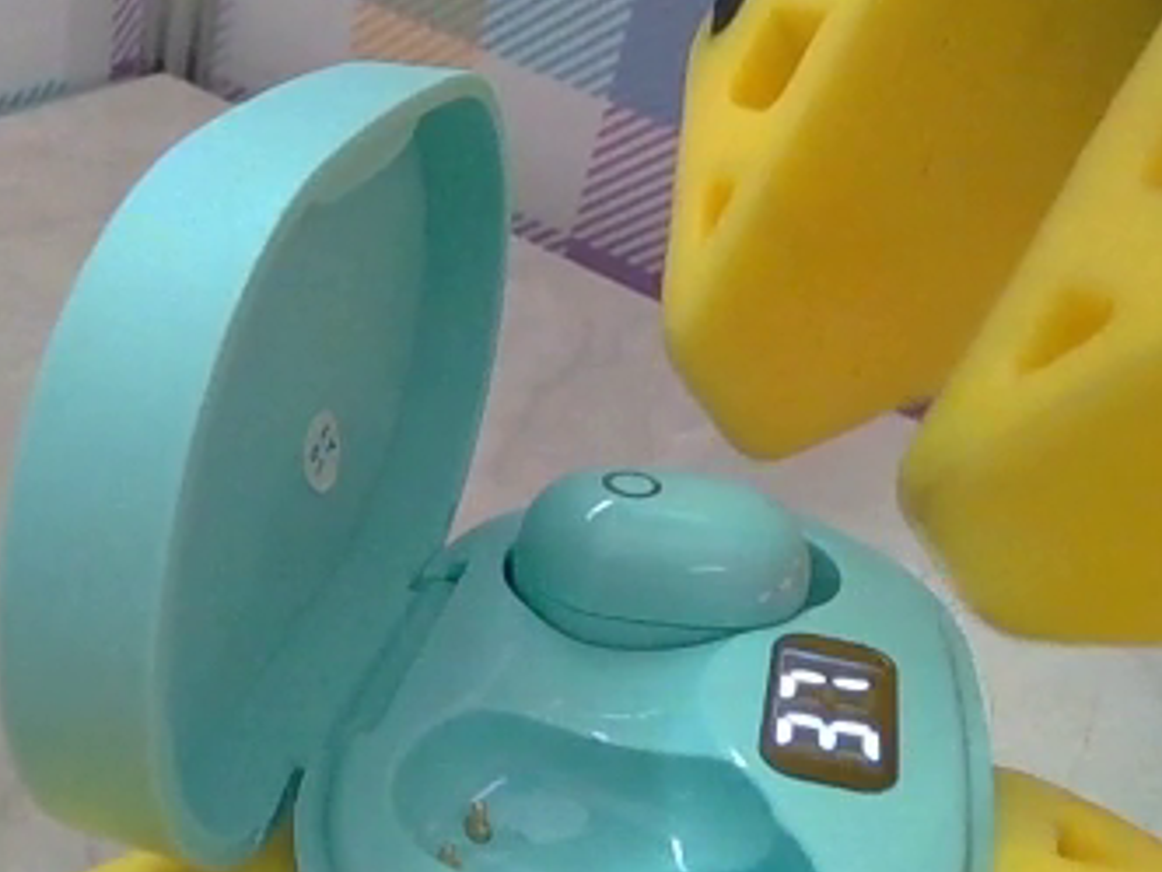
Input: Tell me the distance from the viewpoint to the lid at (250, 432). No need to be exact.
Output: Around 8 cm.
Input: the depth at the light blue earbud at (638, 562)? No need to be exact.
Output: Depth: 9 cm.
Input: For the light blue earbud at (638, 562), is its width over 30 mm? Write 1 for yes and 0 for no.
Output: 0
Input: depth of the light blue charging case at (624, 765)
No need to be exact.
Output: It's roughly 8 cm from the lens.
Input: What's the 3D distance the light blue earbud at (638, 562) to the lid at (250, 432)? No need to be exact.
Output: About 3 cm, straight-line.
